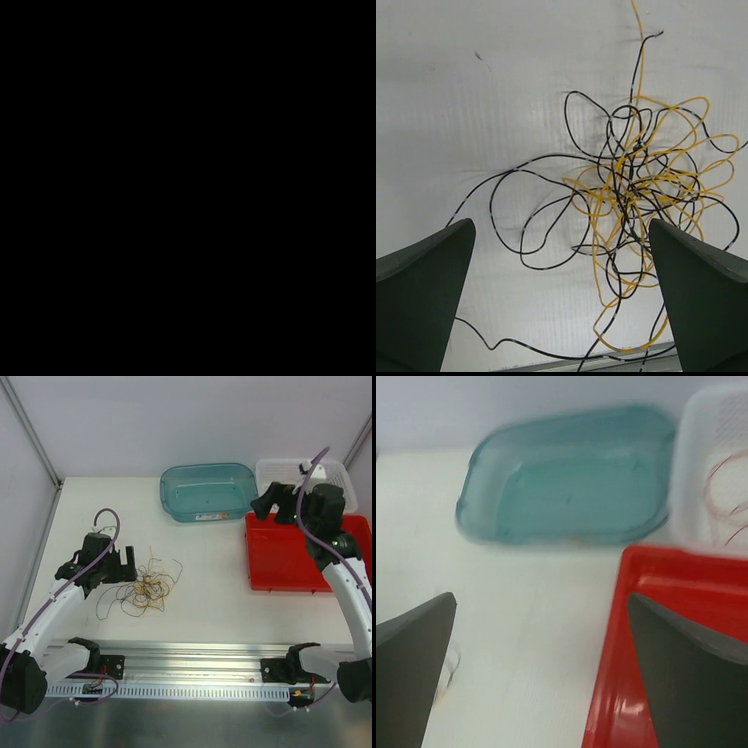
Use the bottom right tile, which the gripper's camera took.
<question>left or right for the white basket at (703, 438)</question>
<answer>right</answer>
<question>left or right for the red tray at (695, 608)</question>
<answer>right</answer>
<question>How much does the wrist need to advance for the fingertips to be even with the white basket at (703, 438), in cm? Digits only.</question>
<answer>36.0</answer>
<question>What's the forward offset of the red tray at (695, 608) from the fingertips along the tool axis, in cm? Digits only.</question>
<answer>13.9</answer>
